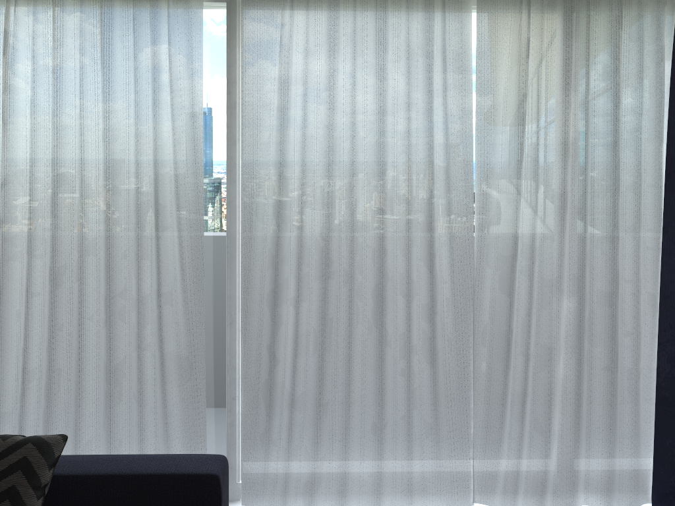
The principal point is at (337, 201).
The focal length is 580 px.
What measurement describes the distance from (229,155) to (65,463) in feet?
4.85

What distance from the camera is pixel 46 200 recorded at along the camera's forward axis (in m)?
2.82

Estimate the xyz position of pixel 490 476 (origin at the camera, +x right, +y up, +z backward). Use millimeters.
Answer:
(741, -1329, -2814)

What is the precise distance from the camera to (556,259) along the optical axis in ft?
9.11

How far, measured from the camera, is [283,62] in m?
2.70

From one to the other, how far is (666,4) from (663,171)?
2.60 feet

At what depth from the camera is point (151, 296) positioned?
2833 millimetres

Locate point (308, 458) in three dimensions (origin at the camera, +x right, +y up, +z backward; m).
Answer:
(-0.14, -1.24, -2.79)

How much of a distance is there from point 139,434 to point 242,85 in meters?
1.74

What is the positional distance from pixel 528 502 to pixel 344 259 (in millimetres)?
1495

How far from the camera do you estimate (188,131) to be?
280 centimetres

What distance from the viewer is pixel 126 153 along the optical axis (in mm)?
2824

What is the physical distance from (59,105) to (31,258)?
742 millimetres

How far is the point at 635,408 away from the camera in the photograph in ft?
9.29

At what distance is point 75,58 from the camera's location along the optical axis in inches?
110

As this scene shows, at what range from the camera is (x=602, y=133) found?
9.22 ft

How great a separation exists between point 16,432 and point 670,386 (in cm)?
317

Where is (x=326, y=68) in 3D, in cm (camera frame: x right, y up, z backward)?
(-5, 62, -273)
